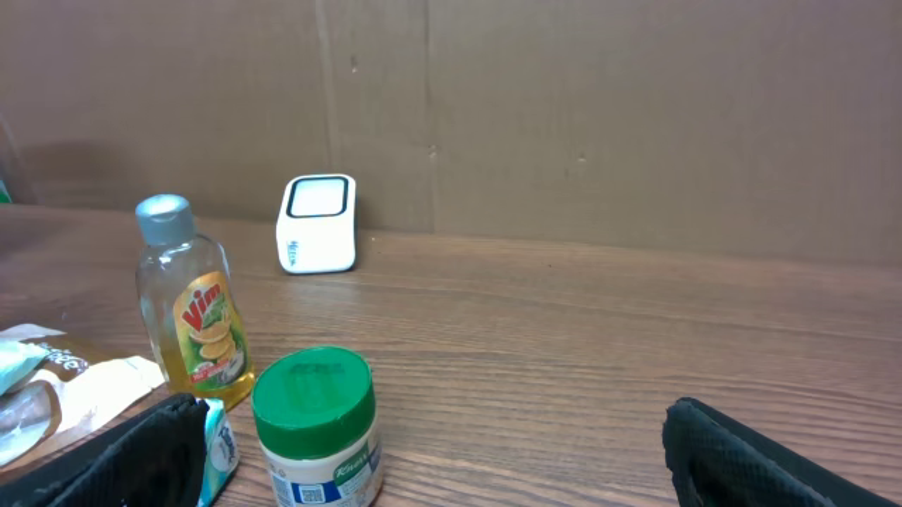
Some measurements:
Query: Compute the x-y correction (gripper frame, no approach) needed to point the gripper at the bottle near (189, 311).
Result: 0.175 m to the left, then 0.093 m down
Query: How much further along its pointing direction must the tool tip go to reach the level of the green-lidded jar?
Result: 0.120 m
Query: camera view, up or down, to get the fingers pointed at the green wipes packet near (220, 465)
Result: down
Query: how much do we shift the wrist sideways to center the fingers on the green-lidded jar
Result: 0.072 m to the left
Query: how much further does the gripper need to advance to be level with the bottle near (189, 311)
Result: 0.189 m
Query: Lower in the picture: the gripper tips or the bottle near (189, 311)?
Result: the gripper tips
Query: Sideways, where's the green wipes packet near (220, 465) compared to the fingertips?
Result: 0.141 m to the left
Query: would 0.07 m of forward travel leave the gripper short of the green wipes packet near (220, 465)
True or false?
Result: true
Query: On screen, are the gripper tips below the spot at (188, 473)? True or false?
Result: false
